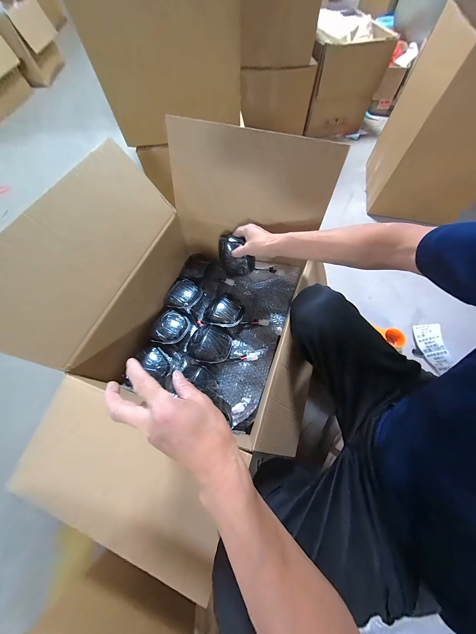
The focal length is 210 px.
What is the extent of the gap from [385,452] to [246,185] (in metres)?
0.629

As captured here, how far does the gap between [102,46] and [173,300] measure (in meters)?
0.793

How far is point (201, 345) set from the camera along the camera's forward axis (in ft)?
1.953

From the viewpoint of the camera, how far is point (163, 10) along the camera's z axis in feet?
1.986

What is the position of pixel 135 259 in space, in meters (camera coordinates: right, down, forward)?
(-0.298, -0.168, 0.607)

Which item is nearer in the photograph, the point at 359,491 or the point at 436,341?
the point at 359,491

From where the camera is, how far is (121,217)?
0.553 meters

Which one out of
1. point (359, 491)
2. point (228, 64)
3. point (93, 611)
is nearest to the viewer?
point (359, 491)

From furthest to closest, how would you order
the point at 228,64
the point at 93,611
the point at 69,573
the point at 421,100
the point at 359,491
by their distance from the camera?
the point at 421,100, the point at 228,64, the point at 69,573, the point at 93,611, the point at 359,491

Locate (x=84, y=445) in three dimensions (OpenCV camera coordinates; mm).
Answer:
(-294, 248, 400)

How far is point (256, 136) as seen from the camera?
432mm

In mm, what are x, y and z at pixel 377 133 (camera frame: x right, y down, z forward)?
(1054, -1384, 1575)

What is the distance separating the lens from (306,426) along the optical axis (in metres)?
0.756

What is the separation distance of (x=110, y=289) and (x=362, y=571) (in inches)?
29.24

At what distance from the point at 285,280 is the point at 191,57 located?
2.861ft

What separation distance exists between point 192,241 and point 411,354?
965 millimetres

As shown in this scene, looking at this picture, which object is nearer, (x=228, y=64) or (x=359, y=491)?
(x=359, y=491)

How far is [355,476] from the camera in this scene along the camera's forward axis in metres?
0.390

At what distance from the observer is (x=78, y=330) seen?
1.628 feet

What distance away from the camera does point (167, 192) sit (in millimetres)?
960

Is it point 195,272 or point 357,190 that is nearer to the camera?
point 195,272

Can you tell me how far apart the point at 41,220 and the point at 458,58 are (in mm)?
1687

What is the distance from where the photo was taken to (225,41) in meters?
0.713
